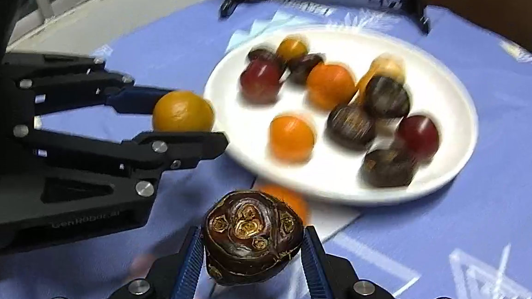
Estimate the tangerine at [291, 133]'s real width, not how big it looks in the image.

Somewhere near 34 mm.

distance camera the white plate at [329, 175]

208 mm from the camera.

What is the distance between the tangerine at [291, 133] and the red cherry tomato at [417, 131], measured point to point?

The distance is about 97 mm.

